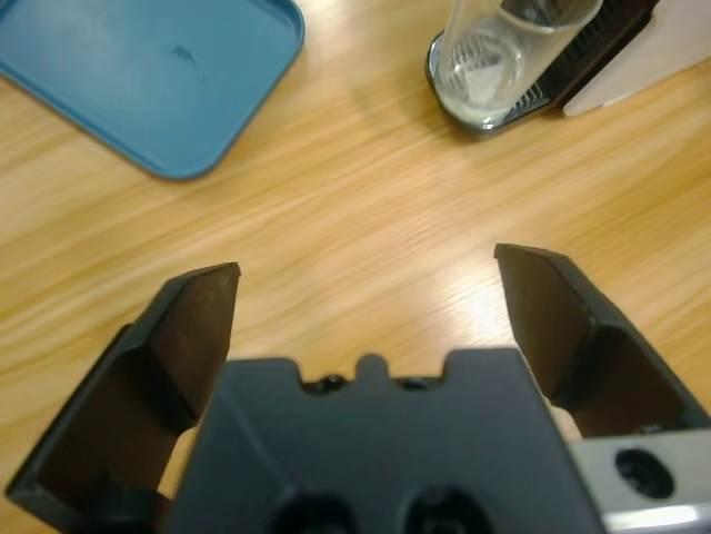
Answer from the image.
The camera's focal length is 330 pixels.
- Where along the depth axis is pixel (479, 229), counting from the camera?
- 258 mm
- how far behind pixel (562, 35), depth-wise, is pixel (694, 129)?
- 109 mm
- Compute the depth difference, pixel (566, 128) minus pixel (130, 361).
- 200 mm
- How far does pixel (302, 122) lie from the point of view of this shot?
- 254 mm
